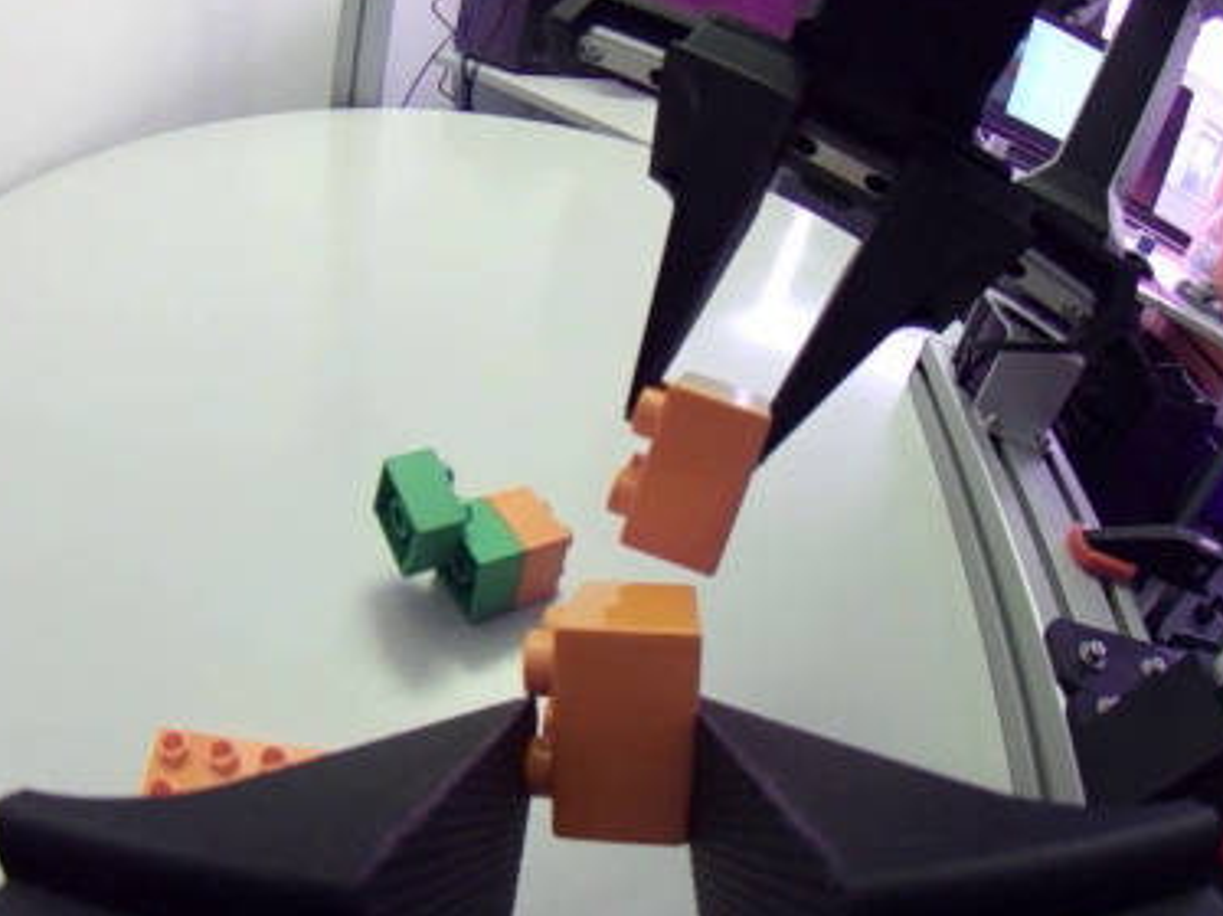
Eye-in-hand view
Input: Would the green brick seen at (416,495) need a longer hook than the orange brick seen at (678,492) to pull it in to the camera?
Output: yes
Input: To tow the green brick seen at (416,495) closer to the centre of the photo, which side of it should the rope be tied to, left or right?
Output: right
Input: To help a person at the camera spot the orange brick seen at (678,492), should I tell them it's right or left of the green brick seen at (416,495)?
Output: right
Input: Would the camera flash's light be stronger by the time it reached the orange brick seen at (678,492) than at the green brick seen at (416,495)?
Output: yes
